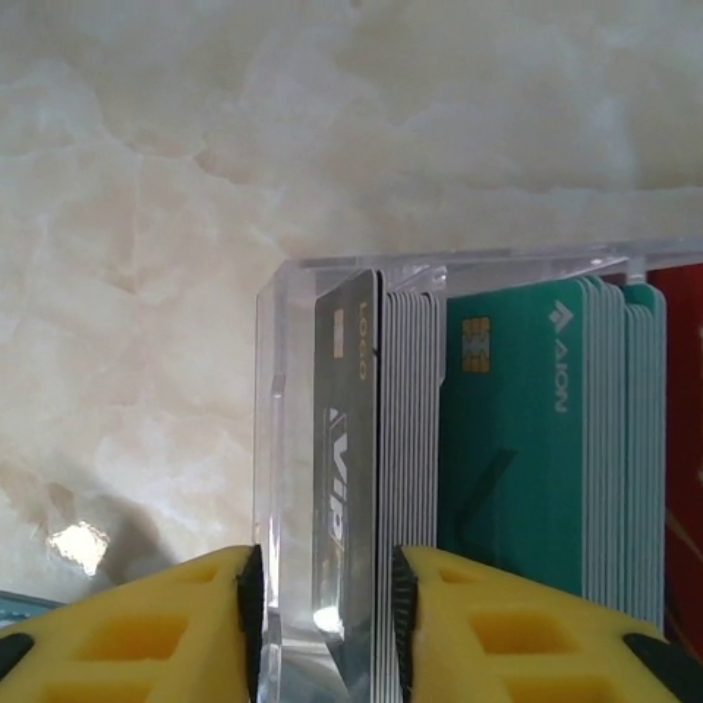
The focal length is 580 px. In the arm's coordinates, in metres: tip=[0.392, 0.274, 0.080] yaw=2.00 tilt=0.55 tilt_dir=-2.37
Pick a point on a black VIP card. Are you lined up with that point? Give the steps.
Black VIP card: pixel (344, 440)
Going straight down, the gripper lands at: (346, 547)
Offset right in the image ≈ -0.002 m
Offset up in the image ≈ 0.020 m
Image right, in the arm's axes = (cos(yaw), sin(yaw)) = (cos(2.00), sin(2.00)) = (-0.416, 0.909)
Image up, in the arm's axes = (-sin(yaw), cos(yaw)) = (-0.909, -0.416)
Move = offset right · image right + offset up · image up = -0.002 · (-0.416, 0.909) + 0.020 · (-0.909, -0.416) = (-0.017, -0.010) m
Goal = tip + move = (0.392, 0.274) + (-0.017, -0.010) = (0.375, 0.264) m
Length of the move = √((-0.017)² + (-0.010)²) = 0.01972 m
Lined up (within 0.02 m)? 0.01972 < 0.02, so yes
